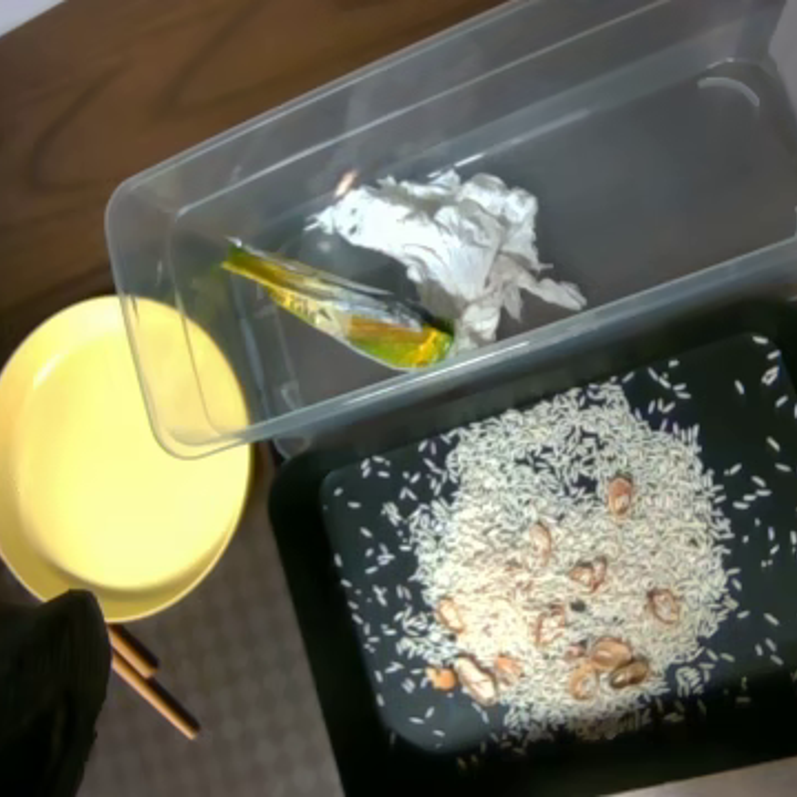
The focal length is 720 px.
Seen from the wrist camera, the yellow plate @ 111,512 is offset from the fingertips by 20.5 centimeters to the left.
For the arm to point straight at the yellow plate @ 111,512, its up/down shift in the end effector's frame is 17.0 centimeters down.
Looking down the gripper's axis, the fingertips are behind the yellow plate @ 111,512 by 28.7 centimeters.
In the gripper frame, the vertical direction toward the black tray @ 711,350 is down.
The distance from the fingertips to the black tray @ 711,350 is 28.8 centimeters.
